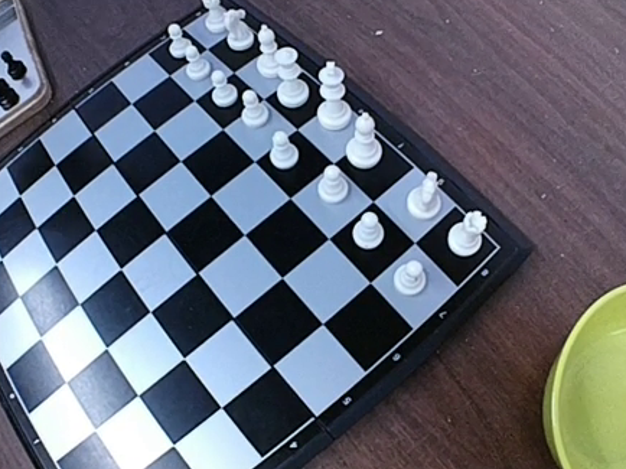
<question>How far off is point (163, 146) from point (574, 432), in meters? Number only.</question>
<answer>0.282</answer>
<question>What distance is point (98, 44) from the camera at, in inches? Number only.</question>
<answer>13.7</answer>
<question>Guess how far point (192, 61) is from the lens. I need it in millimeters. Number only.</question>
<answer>288</answer>
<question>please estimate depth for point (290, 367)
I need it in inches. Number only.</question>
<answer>9.1</answer>
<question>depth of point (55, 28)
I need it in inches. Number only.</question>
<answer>14.3</answer>
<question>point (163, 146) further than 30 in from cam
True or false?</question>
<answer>false</answer>
